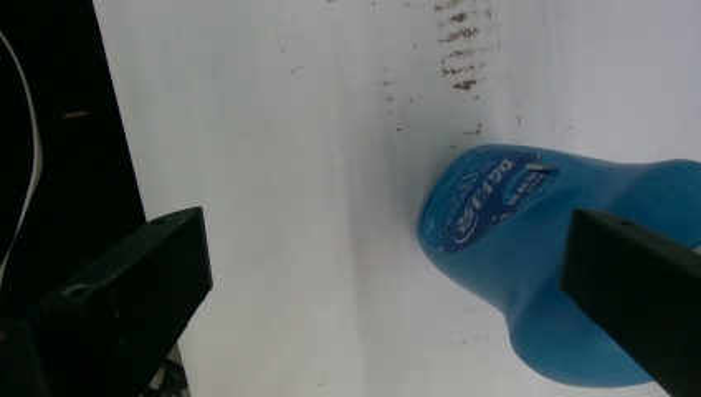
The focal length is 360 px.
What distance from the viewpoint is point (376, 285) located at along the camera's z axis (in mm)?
269

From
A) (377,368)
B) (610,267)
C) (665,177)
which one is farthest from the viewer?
(377,368)

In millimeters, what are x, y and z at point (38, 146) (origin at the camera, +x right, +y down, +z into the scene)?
(-223, -37, 255)

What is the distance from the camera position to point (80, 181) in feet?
0.849

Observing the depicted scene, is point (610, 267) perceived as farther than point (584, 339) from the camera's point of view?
No

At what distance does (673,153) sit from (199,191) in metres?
0.349

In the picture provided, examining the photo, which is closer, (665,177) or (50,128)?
(665,177)

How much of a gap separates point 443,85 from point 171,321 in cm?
22.8

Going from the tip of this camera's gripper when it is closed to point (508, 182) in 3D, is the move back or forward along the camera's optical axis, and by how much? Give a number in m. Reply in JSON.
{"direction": "forward", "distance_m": 0.063}

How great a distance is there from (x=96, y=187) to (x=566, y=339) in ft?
0.973

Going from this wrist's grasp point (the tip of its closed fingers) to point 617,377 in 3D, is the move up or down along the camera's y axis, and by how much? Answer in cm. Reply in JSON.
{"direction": "down", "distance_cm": 4.5}

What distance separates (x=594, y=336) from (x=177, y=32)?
0.894ft

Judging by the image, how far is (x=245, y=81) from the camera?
24.4cm

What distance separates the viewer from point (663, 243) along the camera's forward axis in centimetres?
7.1

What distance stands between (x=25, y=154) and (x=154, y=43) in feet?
0.416

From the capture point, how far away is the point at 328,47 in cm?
24.3

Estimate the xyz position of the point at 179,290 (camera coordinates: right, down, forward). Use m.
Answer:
(-0.039, 0.021, 0.081)

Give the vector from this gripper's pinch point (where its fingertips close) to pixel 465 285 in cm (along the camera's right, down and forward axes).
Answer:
(5.2, 3.9, 7.6)

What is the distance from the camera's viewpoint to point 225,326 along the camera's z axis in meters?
0.268

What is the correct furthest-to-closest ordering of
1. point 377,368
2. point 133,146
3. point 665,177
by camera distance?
point 377,368 > point 133,146 > point 665,177

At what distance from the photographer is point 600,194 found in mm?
119

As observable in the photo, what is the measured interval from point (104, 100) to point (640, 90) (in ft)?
1.251

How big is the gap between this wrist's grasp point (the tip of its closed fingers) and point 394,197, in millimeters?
150

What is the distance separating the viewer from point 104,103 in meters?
0.249

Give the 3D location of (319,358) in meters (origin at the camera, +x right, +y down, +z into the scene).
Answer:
(-0.023, 0.123, 0.275)

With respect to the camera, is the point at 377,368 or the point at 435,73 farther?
the point at 377,368

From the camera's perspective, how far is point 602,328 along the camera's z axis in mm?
81
